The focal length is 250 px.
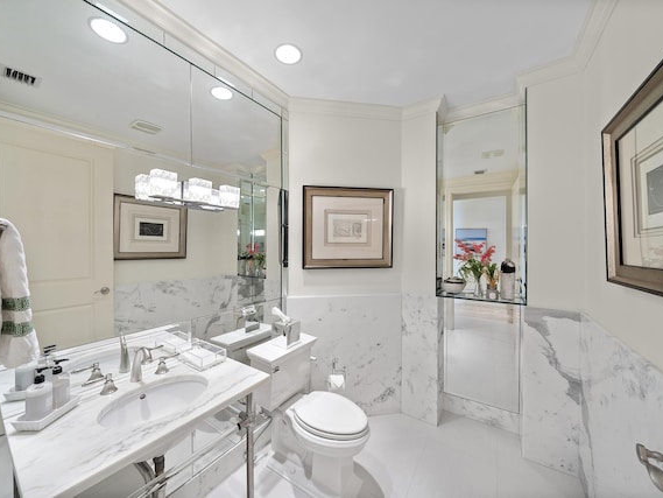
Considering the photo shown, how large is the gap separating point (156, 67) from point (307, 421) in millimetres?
1956

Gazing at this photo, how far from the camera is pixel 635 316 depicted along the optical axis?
910mm

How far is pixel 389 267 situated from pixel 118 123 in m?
1.81

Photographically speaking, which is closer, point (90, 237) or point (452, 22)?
point (90, 237)

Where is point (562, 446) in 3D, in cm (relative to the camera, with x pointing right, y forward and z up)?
(138, 156, -118)

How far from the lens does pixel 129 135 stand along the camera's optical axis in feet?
3.69

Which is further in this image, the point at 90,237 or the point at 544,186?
the point at 544,186

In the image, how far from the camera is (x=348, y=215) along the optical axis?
75.8 inches

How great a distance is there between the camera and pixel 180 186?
130 centimetres

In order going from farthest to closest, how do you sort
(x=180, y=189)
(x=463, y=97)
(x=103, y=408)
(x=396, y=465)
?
(x=463, y=97)
(x=396, y=465)
(x=180, y=189)
(x=103, y=408)

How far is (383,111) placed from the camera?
197 centimetres

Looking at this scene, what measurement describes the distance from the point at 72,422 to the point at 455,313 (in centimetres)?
223

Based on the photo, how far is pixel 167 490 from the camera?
1.17 metres

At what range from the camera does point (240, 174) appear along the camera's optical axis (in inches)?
62.8

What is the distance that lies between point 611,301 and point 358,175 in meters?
1.52

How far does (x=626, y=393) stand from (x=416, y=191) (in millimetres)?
1468

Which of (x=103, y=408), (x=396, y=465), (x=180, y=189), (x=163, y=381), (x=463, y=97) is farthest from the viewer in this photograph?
(x=463, y=97)

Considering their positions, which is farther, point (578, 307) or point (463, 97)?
point (463, 97)

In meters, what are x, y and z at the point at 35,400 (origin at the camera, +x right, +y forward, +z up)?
(-0.93, 0.76, -0.47)

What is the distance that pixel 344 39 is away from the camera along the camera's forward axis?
1.33 metres

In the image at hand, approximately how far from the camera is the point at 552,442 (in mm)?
1582

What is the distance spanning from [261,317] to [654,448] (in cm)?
175

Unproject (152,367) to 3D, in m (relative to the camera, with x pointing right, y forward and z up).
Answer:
(-0.84, 1.15, -0.55)
